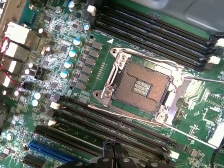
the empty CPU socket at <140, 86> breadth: 5.7cm
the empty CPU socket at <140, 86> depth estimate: 19.6cm
